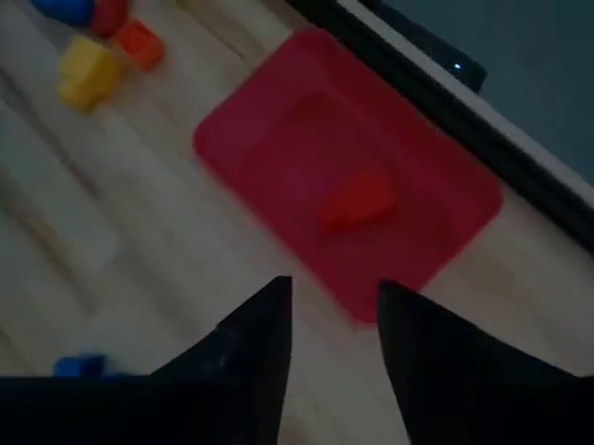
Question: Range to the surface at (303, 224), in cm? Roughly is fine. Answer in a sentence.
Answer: Seen from the camera, the surface at (303, 224) lies at a depth of 32 cm.

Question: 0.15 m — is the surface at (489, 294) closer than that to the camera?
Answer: no

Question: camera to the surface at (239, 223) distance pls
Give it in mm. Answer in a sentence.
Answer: The surface at (239, 223) has a depth from the camera of 333 mm.

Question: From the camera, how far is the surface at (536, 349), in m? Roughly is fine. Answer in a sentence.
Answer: The distance from the camera to the surface at (536, 349) is 0.29 m.

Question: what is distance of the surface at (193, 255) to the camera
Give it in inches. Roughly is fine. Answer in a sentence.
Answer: Relative to the camera, the surface at (193, 255) sits at a depth of 13 in.

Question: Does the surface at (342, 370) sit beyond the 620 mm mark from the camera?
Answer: no

